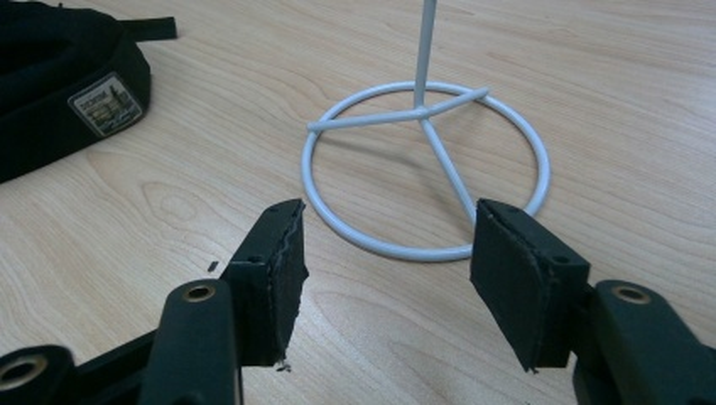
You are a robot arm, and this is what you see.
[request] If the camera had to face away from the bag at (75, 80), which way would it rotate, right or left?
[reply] right
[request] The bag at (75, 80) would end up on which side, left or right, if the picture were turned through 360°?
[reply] left
